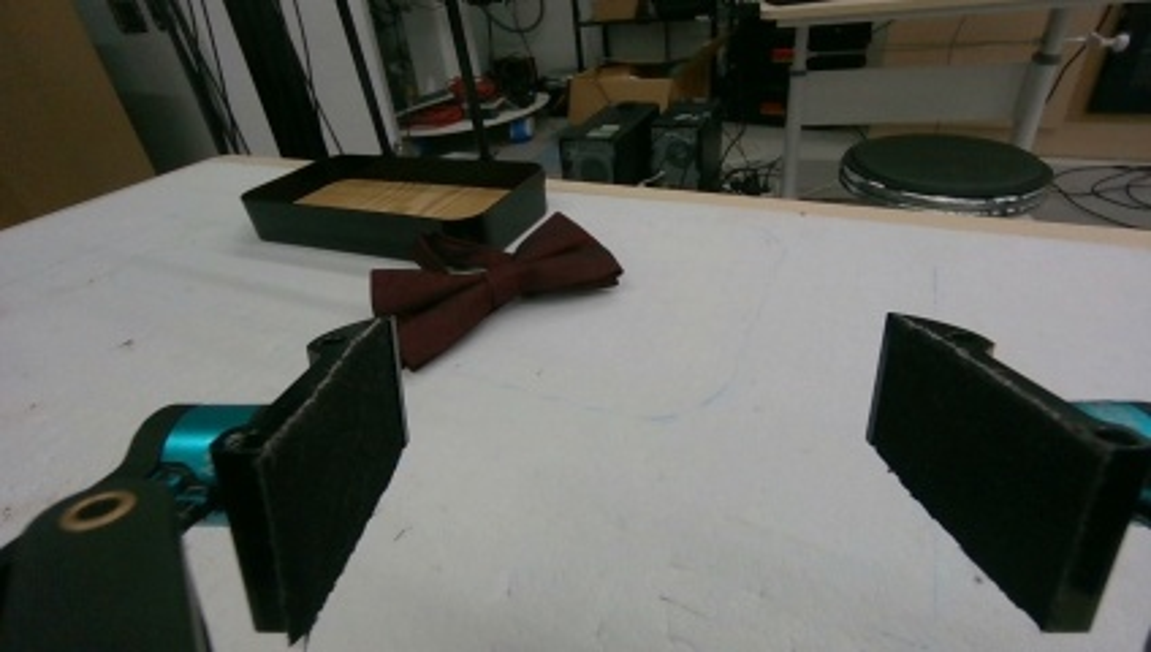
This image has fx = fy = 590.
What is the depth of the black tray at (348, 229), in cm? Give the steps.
Physical size ≈ 20.1 cm
Edges: (242, 200), (541, 213)
Size in pixels = √((541 − 242)² + (213 − 200)²) = 299 px
Distance = focal length × physical size / size in pixels = 590 × 20.1 / 299 = 39.7 cm
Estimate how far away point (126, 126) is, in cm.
168.6
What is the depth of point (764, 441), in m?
0.204
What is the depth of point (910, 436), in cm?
8.9
